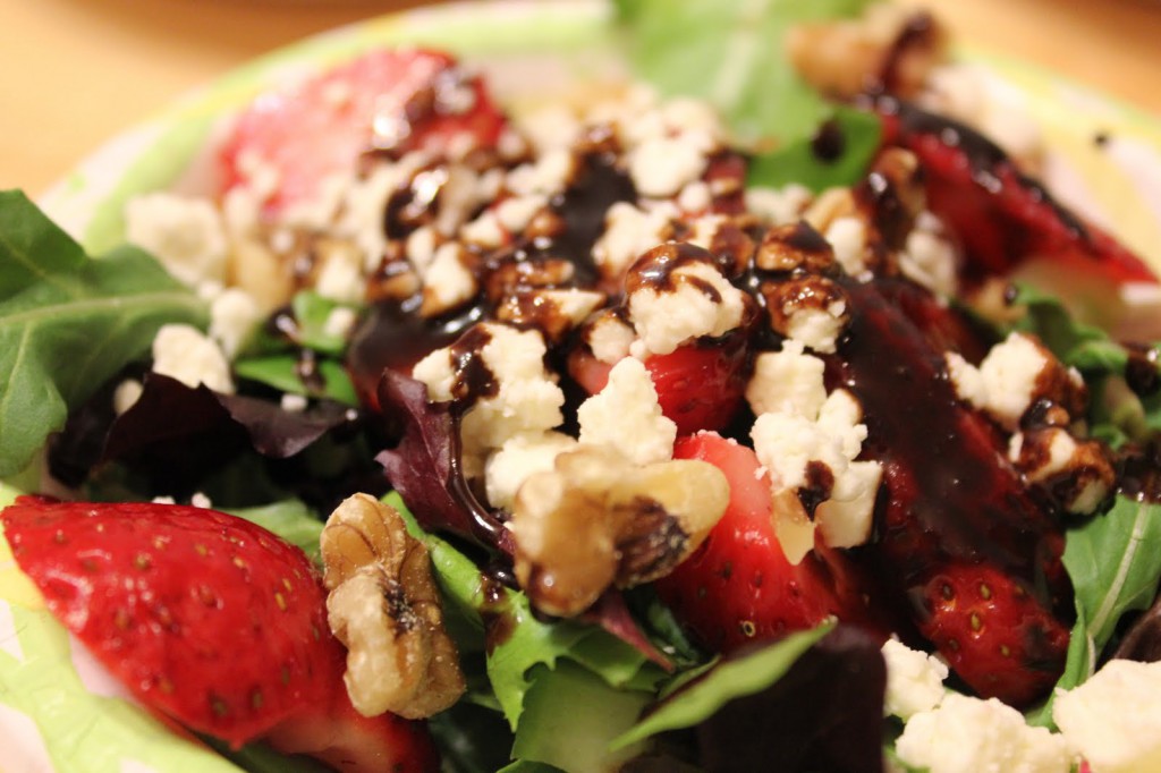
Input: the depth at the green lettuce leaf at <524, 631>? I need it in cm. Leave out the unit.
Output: 13.0
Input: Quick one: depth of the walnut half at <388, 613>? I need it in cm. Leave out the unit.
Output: 13.0
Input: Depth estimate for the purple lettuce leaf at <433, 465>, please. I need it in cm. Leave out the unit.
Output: 13.9
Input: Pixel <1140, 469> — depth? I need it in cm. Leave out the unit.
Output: 15.1
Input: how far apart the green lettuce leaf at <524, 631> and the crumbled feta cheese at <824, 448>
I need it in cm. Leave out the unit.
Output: 3.0
